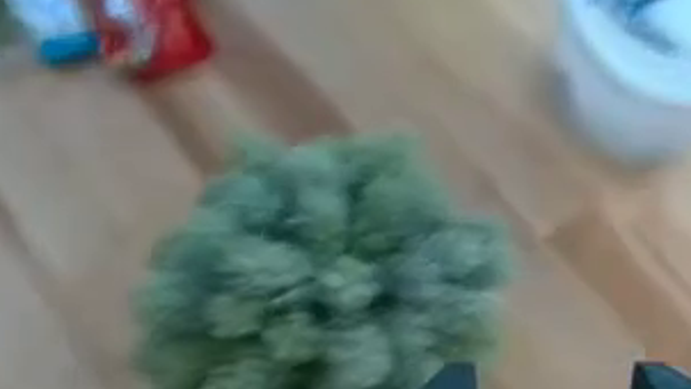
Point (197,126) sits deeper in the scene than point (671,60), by 12.4 centimeters.
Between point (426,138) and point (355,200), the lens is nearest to point (355,200).
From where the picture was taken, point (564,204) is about 42.5 centimeters away.
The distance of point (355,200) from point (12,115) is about 25.8 centimeters.
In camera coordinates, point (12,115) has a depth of 46.2 centimeters.
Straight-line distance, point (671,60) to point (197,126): 26.5 centimeters.
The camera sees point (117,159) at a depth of 44.7 centimeters.
